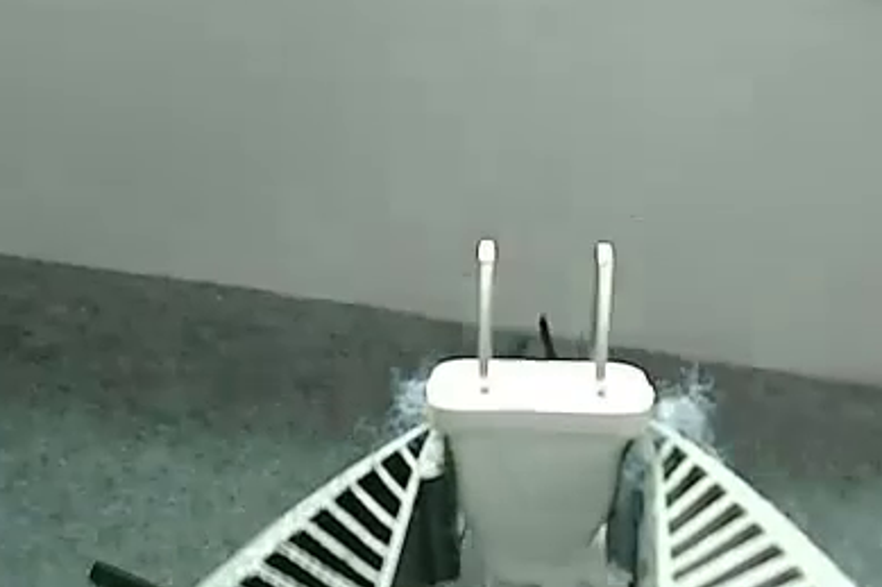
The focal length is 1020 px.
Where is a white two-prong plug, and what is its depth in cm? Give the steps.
Location: (538, 431)
Endpoints: (431, 420), (614, 486)
Size in the image = sqrt((614 - 431)^2 + (486 - 420)^2) = 195 px
Physical size: about 2.4 cm
Distance = focal length * physical size / size in the image = 1020 * 2.4 / 195 = 12.6 cm
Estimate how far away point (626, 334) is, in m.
0.536
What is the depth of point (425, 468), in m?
0.120
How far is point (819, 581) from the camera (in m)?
0.097
